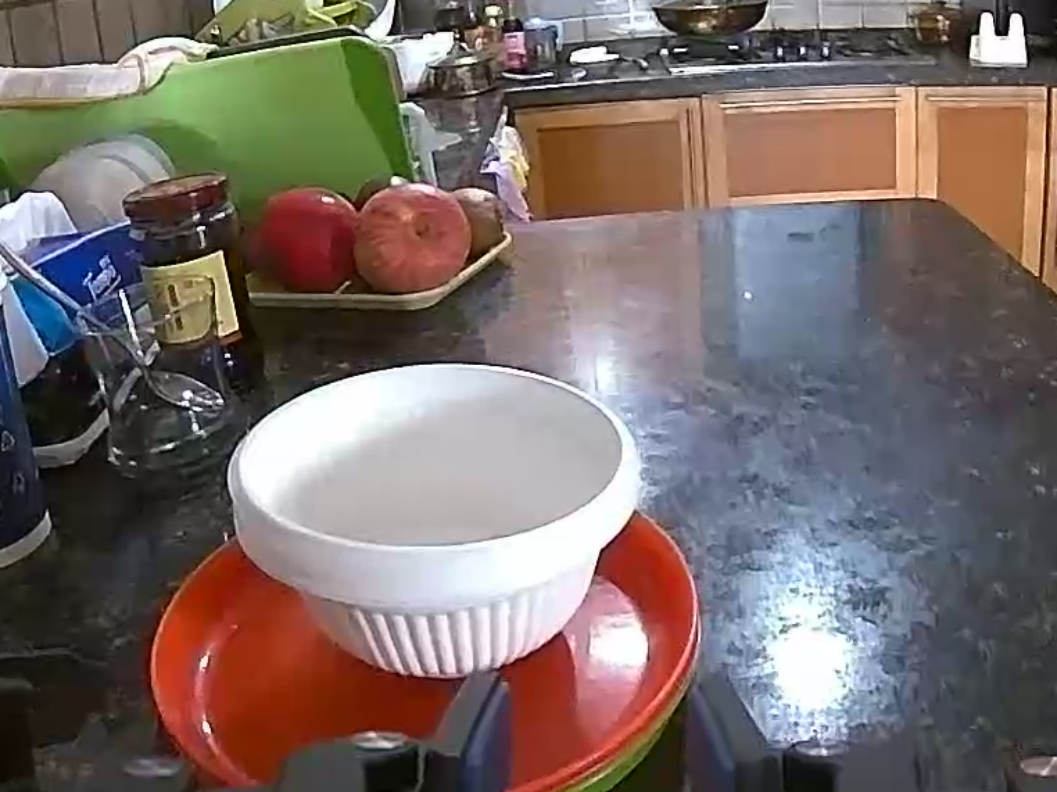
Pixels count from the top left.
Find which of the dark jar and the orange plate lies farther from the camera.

dark jar

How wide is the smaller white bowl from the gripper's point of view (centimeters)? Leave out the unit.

12

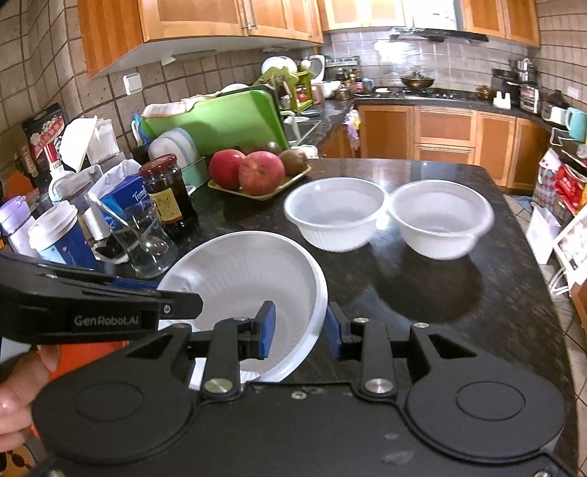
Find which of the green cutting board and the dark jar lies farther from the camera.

green cutting board

